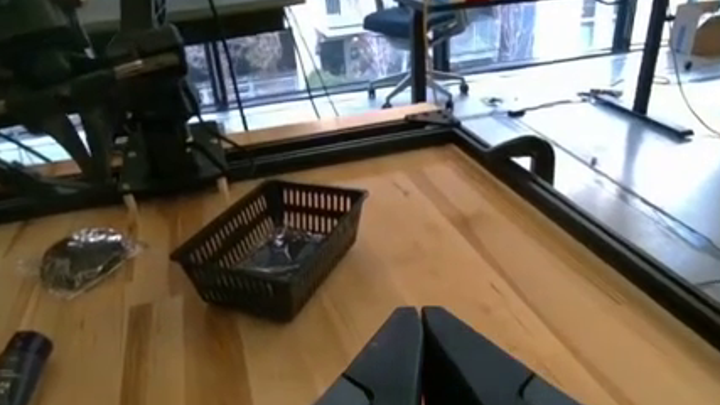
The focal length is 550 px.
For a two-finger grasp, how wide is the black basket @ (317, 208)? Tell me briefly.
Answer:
Roughly 167 millimetres.
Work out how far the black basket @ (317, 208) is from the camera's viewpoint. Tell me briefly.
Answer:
It's about 536 millimetres away.
